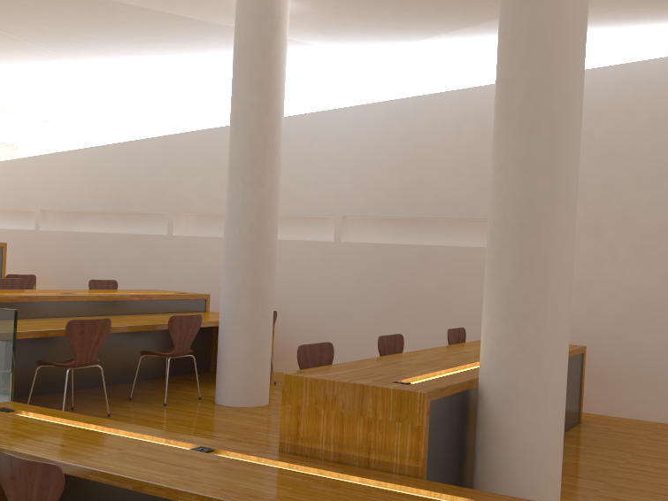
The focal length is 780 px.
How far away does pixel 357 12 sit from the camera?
21.5 feet

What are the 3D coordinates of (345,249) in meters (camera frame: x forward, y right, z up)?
(7.84, 0.12, 0.01)

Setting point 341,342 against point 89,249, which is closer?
point 341,342

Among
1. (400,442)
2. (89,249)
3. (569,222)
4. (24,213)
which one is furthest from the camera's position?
(24,213)

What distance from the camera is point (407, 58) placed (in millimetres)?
7727

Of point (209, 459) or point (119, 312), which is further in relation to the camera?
point (119, 312)

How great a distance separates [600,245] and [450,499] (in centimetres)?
402

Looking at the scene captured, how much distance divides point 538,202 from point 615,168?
3.28 m

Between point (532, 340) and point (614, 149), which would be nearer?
point (532, 340)

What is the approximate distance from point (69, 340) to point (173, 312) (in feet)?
7.70

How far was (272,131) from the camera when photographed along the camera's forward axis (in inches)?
244

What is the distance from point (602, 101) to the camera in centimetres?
664

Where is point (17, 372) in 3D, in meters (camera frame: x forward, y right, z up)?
(6.01, -2.39, -0.92)

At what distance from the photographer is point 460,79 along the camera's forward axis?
7435mm

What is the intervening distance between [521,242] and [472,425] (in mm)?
994

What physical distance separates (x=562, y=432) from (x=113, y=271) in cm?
684

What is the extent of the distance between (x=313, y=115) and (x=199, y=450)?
4.97 m

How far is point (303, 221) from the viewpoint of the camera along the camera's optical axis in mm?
8371

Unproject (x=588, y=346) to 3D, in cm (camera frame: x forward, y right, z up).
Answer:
(660, 218, -82)

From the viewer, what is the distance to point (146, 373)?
7.19m

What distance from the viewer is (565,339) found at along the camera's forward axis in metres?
3.70

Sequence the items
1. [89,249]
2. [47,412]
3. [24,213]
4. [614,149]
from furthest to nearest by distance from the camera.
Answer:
1. [24,213]
2. [89,249]
3. [614,149]
4. [47,412]

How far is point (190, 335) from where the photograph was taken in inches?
246
